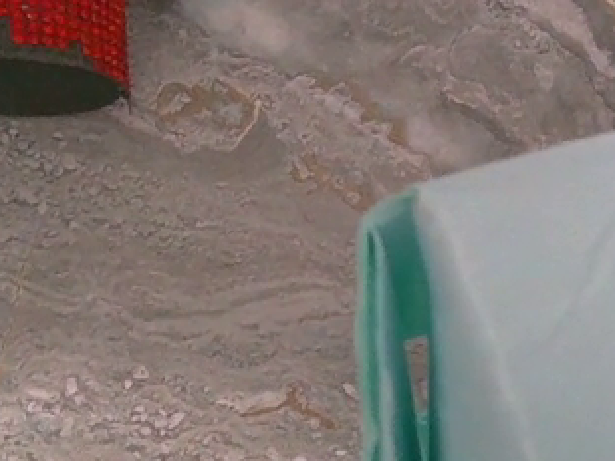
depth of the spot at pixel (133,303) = 176 millimetres
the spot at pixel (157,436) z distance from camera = 172 millimetres
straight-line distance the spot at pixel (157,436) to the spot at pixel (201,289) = 33 millimetres
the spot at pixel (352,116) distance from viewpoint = 190 millimetres
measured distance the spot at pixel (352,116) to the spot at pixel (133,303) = 66 millimetres
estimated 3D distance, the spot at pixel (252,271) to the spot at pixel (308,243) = 14 millimetres
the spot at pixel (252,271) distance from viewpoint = 181 millimetres
